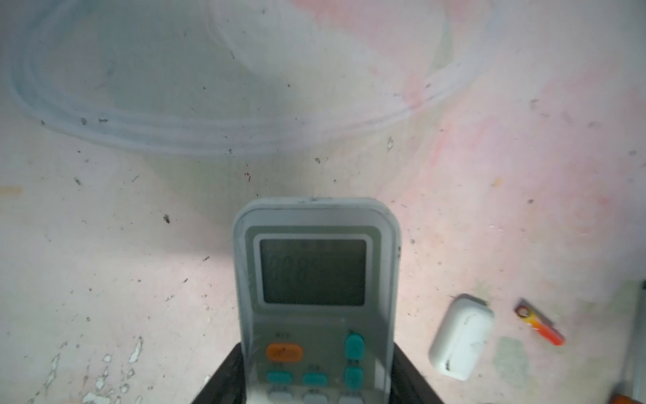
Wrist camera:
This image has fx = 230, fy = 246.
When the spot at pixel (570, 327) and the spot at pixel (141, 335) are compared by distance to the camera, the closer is the spot at pixel (141, 335).
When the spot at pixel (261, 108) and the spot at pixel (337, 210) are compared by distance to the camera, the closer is the spot at pixel (337, 210).
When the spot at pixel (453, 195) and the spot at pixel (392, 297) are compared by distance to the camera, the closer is the spot at pixel (392, 297).
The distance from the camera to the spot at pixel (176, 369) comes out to 14.2 centimetres.
